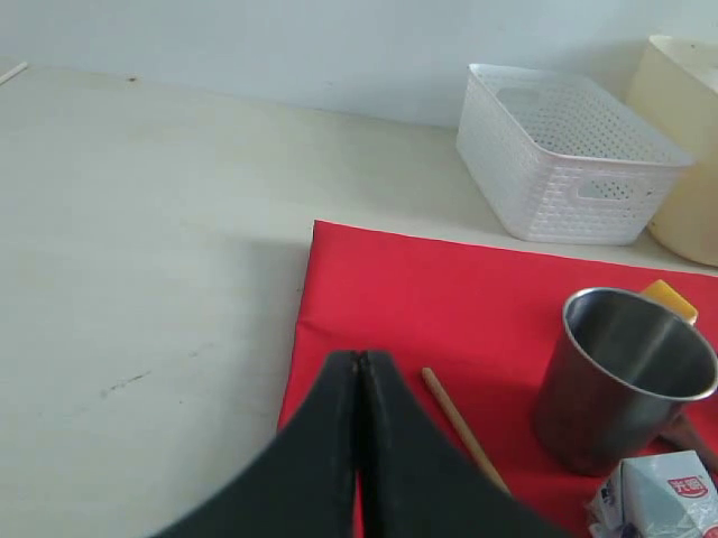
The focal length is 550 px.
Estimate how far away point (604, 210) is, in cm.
47.7
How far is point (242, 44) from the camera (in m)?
0.625
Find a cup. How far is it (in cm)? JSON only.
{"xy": [629, 361], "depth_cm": 32.0}
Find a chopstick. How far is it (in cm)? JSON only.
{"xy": [432, 381], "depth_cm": 33.6}
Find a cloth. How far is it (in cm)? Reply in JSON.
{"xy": [465, 311], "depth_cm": 38.9}
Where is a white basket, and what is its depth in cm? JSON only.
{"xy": [569, 168], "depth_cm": 44.2}
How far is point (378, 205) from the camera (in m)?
0.507
